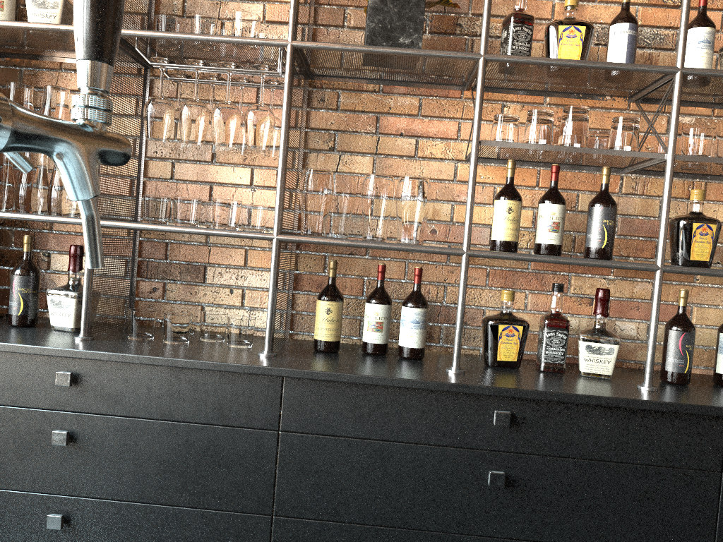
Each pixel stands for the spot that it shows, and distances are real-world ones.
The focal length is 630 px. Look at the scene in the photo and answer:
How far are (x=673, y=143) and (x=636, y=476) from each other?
0.95 m

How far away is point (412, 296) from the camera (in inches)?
78.8

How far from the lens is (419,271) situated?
2.01 meters

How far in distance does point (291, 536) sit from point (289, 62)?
1362 millimetres

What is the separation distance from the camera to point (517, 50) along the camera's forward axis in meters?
1.93

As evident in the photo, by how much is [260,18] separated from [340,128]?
1.50 ft

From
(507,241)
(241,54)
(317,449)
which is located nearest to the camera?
(317,449)

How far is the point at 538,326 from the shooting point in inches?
86.6

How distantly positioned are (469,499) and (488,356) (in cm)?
44

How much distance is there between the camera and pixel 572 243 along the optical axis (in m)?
2.20

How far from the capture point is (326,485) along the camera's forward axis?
176 centimetres

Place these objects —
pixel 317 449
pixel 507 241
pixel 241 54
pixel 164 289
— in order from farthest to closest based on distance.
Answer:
pixel 164 289 > pixel 241 54 > pixel 507 241 > pixel 317 449

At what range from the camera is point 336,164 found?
87.0 inches

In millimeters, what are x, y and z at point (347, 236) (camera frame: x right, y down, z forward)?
(-48, -115, 2055)

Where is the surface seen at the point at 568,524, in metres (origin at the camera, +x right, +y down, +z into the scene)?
(0.57, 0.70, 1.74)

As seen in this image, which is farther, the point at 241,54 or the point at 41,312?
the point at 41,312

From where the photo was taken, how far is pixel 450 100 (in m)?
2.18

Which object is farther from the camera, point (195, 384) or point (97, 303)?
point (97, 303)

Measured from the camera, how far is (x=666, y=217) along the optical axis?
5.94ft

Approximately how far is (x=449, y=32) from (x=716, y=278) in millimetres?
1258

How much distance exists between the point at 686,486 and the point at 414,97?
1482 mm

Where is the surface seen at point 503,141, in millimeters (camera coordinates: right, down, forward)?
(416, -380, 1839)

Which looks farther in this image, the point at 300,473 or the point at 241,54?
the point at 241,54
